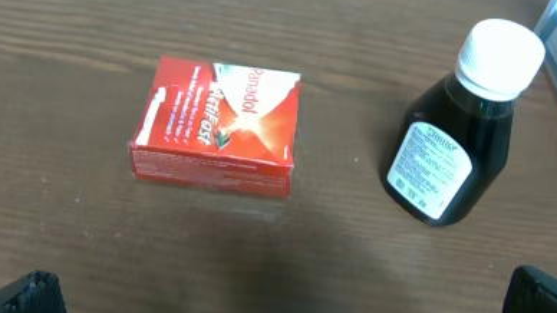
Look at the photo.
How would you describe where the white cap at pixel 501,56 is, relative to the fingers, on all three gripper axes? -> Travel 90 mm right, 17 mm up and 106 mm forward.
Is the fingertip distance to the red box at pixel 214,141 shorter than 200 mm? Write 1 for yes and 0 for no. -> 1
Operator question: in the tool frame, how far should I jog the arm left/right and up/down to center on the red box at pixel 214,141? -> In gripper coordinates, pointing the fingers straight at the red box at pixel 214,141 calls for a shift of 30 mm left and 40 mm down.
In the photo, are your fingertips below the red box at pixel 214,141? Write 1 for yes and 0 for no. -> 1.
